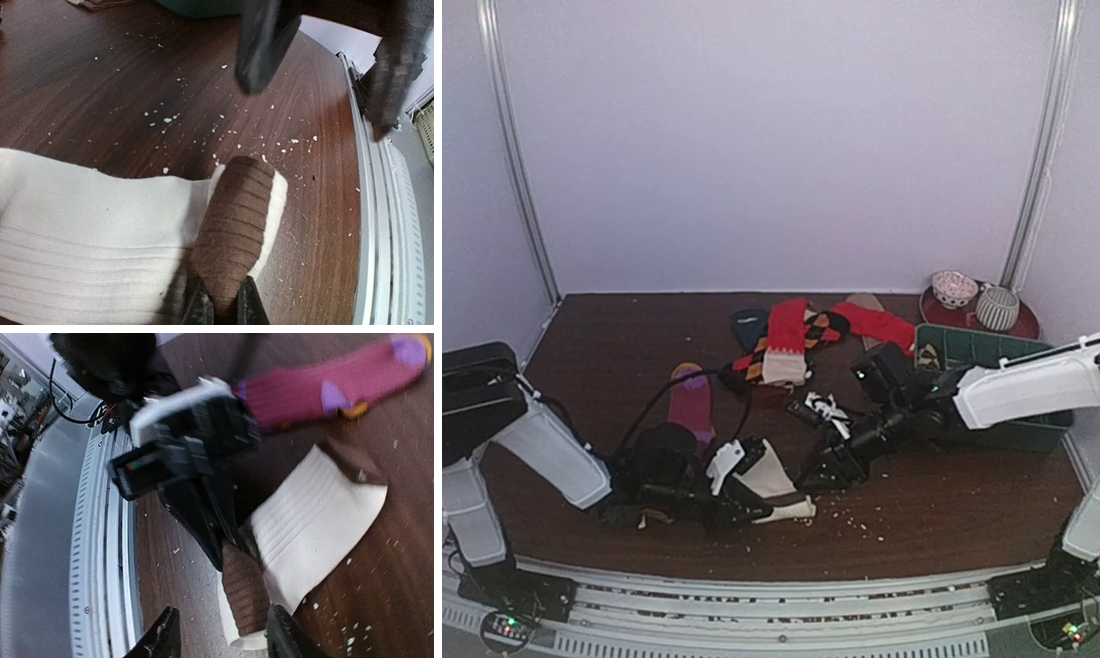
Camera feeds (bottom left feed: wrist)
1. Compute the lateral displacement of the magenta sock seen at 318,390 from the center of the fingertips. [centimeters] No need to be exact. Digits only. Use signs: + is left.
-10
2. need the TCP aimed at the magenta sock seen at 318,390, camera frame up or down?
up
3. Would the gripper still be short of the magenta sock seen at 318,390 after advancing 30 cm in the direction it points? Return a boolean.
False
